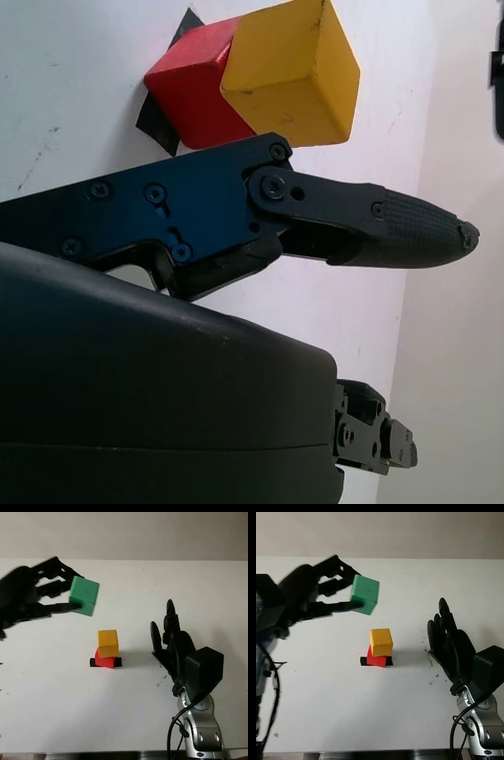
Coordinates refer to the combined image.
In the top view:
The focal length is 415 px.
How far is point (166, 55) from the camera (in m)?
0.22
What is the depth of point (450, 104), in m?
0.86
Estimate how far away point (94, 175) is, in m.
0.19
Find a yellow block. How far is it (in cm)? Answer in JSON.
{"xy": [291, 76], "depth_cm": 17.2}
